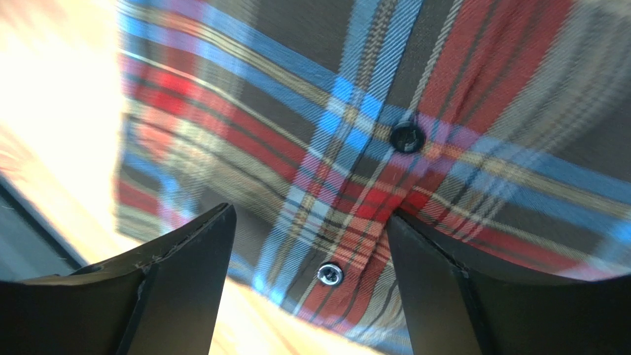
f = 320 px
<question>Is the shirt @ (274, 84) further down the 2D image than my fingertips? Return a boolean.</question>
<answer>False.</answer>
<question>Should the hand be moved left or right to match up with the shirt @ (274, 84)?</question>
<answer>I'd say left.</answer>
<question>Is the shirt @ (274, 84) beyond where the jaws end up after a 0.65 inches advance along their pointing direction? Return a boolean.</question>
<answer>true</answer>
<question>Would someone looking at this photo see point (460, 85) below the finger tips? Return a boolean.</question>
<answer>False.</answer>
